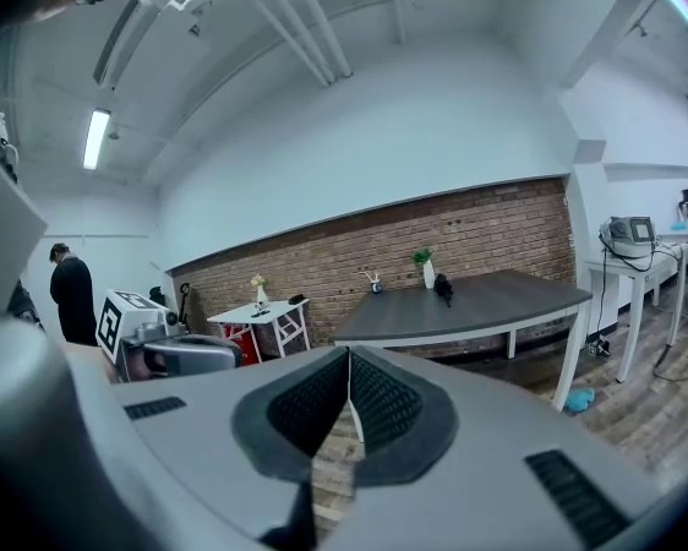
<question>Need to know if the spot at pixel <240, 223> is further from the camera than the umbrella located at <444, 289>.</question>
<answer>Yes.</answer>
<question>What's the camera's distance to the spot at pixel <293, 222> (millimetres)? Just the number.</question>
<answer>1572</answer>
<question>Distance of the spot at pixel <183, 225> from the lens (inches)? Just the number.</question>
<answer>88.5</answer>
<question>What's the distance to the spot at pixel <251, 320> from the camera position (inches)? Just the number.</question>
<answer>53.8</answer>
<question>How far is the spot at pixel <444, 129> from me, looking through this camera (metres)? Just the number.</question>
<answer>1.042</answer>
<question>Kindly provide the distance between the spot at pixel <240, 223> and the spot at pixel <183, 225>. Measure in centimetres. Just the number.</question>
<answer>143.5</answer>
